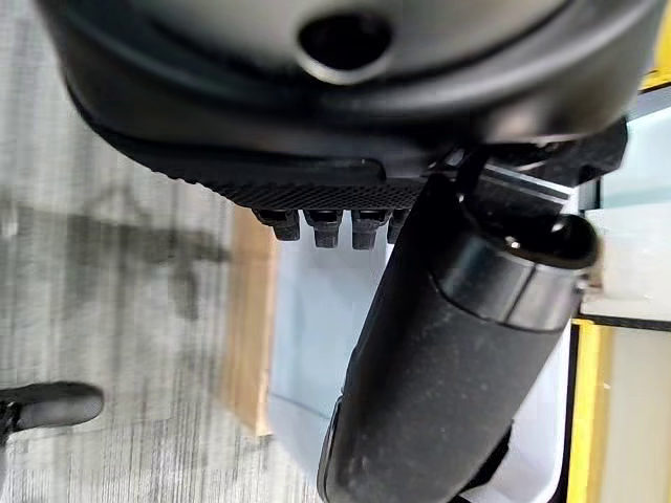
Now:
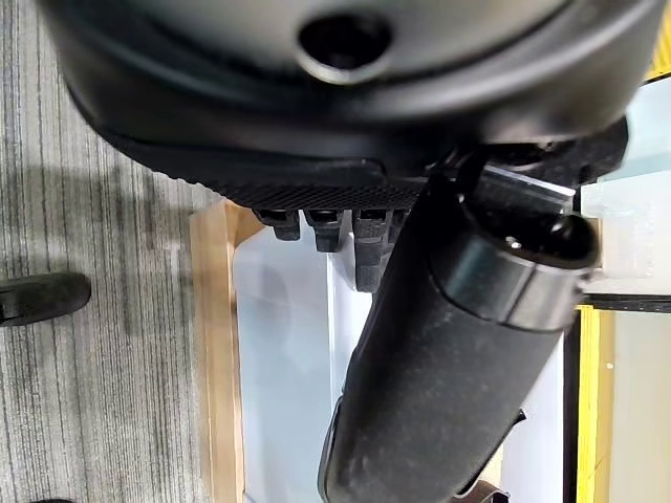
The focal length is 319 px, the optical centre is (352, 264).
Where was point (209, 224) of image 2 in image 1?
hidden
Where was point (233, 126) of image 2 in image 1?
on the gripper
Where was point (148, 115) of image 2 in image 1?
on the gripper
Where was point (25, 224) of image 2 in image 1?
hidden
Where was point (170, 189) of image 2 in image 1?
hidden
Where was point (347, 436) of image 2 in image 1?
on the gripper
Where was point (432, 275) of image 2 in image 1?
on the gripper
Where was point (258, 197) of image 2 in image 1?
on the gripper
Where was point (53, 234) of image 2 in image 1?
hidden
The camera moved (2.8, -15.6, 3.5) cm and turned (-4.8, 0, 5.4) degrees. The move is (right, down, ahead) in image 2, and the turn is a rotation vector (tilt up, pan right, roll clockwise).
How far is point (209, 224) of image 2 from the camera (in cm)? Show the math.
In image 1: hidden, so can't triangulate
Depth by eye ≈ 55.4 cm
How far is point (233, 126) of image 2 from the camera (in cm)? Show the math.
In image 1: it moves with the camera, so can't triangulate
Depth by eye ≈ 5.5 cm
